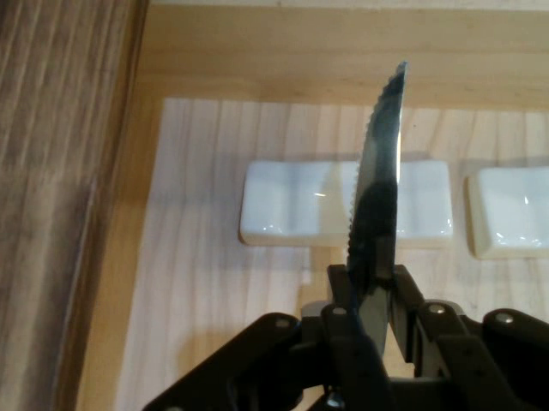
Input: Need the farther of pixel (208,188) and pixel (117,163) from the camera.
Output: Pixel (208,188)
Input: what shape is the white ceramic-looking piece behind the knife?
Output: a rectangle with rounded corners
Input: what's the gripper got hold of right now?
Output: it's holding a knife with its blade pointing away from the gripper.
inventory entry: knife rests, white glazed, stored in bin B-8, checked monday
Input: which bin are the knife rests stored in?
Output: bin B-8
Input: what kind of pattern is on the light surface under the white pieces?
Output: wood grain lines
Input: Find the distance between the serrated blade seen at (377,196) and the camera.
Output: 16.4 centimetres
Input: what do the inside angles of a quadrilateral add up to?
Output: they add up to 360 degrees.
